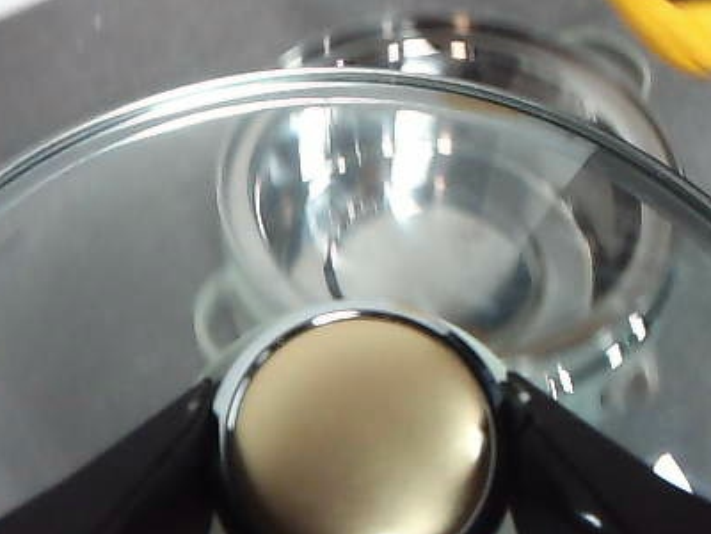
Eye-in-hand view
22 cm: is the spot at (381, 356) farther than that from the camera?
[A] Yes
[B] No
[B] No
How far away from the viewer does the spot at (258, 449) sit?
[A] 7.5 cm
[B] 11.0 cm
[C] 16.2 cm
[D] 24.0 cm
[B] 11.0 cm
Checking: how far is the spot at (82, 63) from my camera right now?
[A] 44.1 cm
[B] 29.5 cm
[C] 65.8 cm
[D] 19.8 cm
[C] 65.8 cm
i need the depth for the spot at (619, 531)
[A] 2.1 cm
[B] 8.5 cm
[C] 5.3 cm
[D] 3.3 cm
[B] 8.5 cm
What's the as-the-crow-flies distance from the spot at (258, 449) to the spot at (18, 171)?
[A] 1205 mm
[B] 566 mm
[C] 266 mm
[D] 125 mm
[D] 125 mm
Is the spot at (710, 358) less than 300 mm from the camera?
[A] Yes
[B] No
[A] Yes
